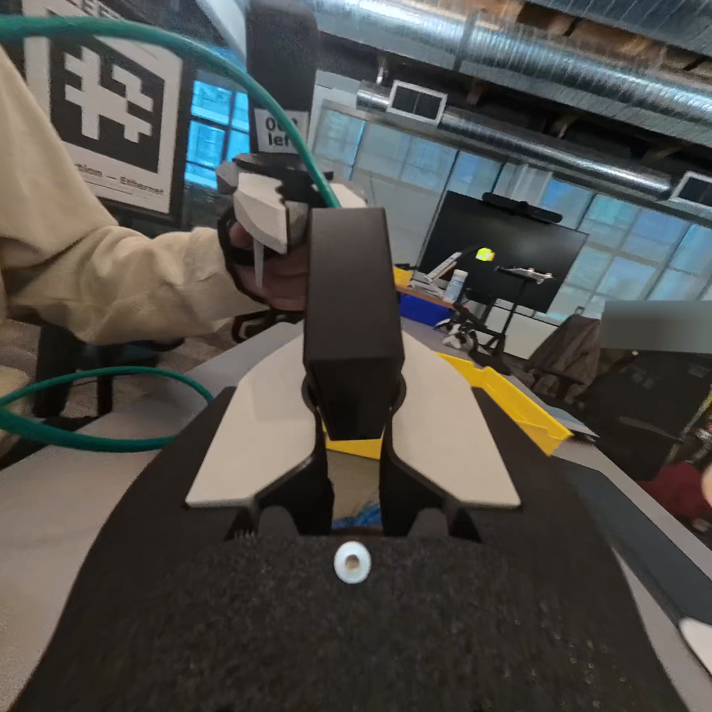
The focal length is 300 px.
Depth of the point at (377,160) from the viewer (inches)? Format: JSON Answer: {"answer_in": 184.8}
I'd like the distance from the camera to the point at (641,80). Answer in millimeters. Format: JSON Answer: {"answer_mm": 2432}
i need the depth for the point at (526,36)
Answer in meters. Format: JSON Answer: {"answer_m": 2.414}
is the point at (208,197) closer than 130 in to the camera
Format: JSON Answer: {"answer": false}
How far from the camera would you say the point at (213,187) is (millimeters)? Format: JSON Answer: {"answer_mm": 4211}
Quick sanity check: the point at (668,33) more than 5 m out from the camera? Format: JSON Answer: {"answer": false}
